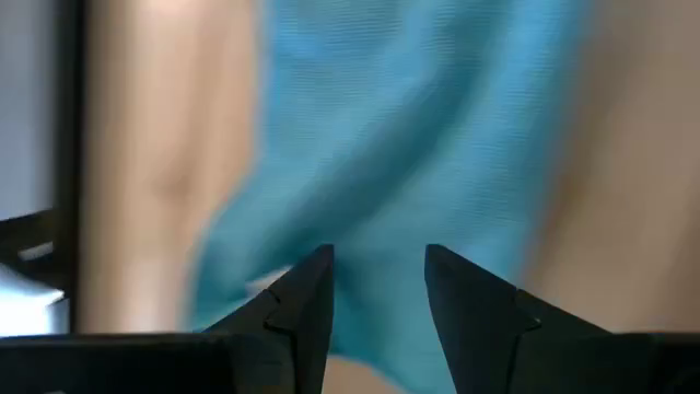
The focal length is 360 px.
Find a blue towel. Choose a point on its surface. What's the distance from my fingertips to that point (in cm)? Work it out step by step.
Where the fingertips would meet: at (385, 262), depth ≈ 11.0 cm
Blue towel: at (411, 108), depth ≈ 14.8 cm
Forward = object depth - fingertip depth = 14.8 - 11.0 = 3.8 cm
Right of the fingertips ≈ 1.5 cm
Down from the fingertips ≈ -5.7 cm
Total distance = √(forward² + right² + down²) = √(3.8² + 1.5² + (-5.7)²) = 7.0 cm
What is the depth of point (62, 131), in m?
0.239
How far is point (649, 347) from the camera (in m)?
0.036
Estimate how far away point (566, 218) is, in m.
0.143
